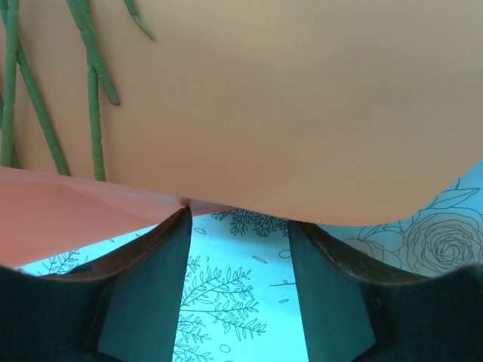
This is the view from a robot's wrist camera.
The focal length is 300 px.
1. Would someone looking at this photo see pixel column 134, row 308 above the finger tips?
No.
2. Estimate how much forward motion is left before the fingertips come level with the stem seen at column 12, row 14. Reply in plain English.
In the gripper's forward direction, the gap from the tips to the stem seen at column 12, row 14 measures 9.8 cm.
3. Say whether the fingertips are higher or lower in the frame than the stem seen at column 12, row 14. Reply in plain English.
In the frame, the fingertips appear lower than the stem seen at column 12, row 14.
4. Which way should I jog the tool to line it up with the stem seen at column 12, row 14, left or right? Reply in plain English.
In this image, the stem seen at column 12, row 14 sits on the gripper's left.
